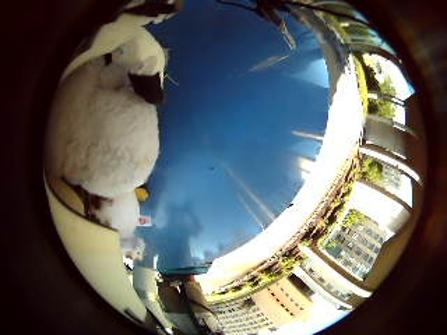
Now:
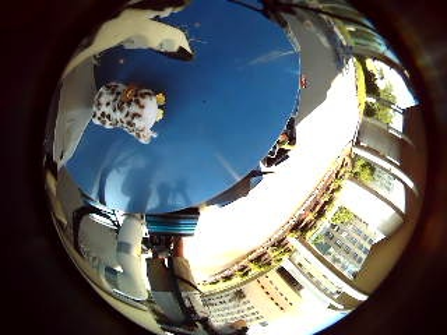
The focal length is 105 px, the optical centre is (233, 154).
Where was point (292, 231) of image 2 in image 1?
[303, 239]
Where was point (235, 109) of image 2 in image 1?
[259, 167]
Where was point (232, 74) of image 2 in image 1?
[255, 112]
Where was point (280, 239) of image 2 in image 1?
[291, 248]
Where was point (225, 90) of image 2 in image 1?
[245, 141]
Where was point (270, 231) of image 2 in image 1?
[281, 241]
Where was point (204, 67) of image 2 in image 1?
[205, 105]
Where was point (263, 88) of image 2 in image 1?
[295, 125]
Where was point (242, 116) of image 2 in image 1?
[268, 173]
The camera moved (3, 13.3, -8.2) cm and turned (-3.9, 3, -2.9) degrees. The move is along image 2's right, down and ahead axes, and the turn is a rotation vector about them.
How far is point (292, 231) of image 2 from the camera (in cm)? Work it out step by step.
In image 1: (303, 239)
Lens distortion: too large to triangulate
Depth by eye ≈ 338.2 cm
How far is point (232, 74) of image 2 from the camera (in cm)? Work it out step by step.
In image 1: (255, 112)
Lens distortion: too large to triangulate
Depth by eye ≈ 22.7 cm
